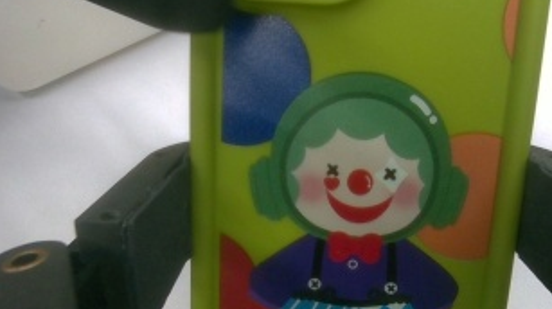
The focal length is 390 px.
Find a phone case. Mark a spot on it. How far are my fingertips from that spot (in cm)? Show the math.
Where the fingertips would meet: pixel (346, 157), depth ≈ 11.2 cm
Phone case: pixel (365, 74), depth ≈ 7.5 cm
Forward = object depth - fingertip depth = 7.5 - 11.2 = -3.7 cm
Right of the fingertips ≈ 0.1 cm
Down from the fingertips ≈ -1.8 cm
Straight-line distance = sqrt(forward^2 + right^2 + down^2) = sqrt((-3.7)^2 + 0.1^2 + (-1.8)^2) = 4.1 cm
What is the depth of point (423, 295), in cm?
8.2
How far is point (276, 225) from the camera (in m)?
0.081
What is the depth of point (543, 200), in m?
0.074
